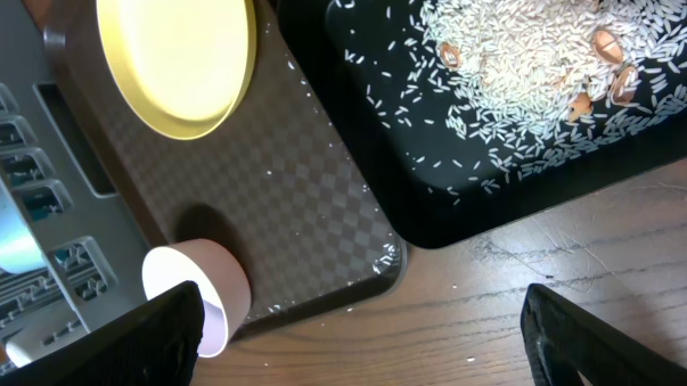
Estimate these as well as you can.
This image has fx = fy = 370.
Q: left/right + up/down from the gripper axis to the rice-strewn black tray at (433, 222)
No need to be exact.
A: 5 cm to the right / 6 cm down.
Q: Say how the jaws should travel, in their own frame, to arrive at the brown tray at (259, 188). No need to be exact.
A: 9 cm to the left / 7 cm down / 22 cm forward.
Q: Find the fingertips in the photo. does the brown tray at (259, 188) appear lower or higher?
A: Higher.
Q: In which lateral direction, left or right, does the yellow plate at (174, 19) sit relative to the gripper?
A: Left.
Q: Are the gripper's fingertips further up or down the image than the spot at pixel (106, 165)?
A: Down.
